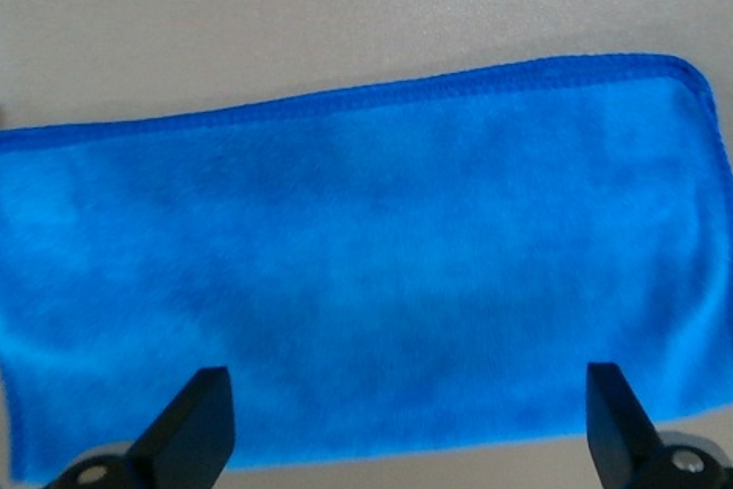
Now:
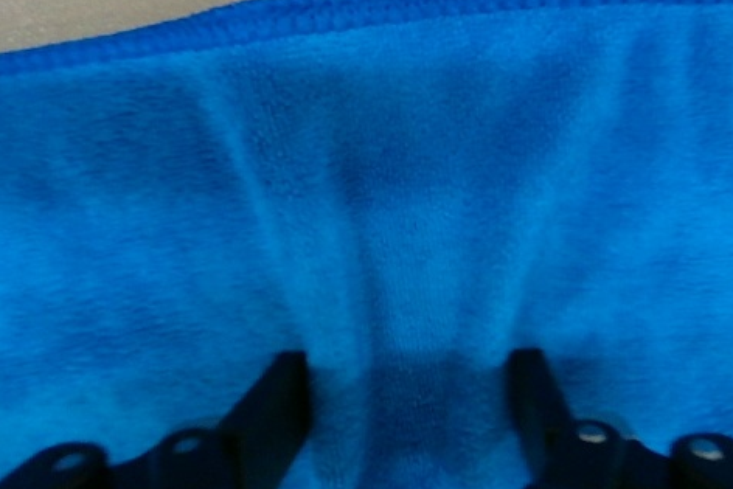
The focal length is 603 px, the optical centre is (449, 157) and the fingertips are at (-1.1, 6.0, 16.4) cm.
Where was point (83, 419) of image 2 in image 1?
[179, 341]
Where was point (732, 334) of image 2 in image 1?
[630, 280]
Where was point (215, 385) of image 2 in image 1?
[259, 325]
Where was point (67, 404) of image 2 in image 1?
[171, 331]
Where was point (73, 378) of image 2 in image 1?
[176, 316]
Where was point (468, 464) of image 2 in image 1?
[453, 367]
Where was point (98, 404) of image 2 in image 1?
[190, 332]
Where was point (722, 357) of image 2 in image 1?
[625, 295]
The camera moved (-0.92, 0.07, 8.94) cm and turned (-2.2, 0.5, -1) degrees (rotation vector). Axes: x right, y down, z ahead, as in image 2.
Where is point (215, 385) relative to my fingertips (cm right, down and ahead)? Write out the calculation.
Same point in image 1: (259, 325)
Lens distortion: small
Corrected for the turn = (259, 325) rotated by (2.2, -0.5, 1) degrees = (252, 297)
Disparity in y = 297 - 385 = -88 px
Pixels from centre = 297 - 157 = 140 px
Depth = (focal length * move down - pixels from centre * move ahead) / disparity = (603 * 0.07 - 140 * 8.94) / (-88) = (42.21 - 1251.6) / (-88) = -1209.39 / (-88) = 13.7 cm
Right of the camera = (x - centre x) * depth / focal length = (215 - 449) * 13.7 / 603 = -5.3 cm
Down from the camera = (y - centre y) * depth / focal length = (385 - 157) * 13.7 / 603 = 5.2 cm
From the fingertips = (right, down, depth) - fingertips = (-5.3, 5.2, 13.7) - (-1.1, 6.0, 16.4) = (-4.2, -0.8, -2.7) cm
Between the fingers? maybe
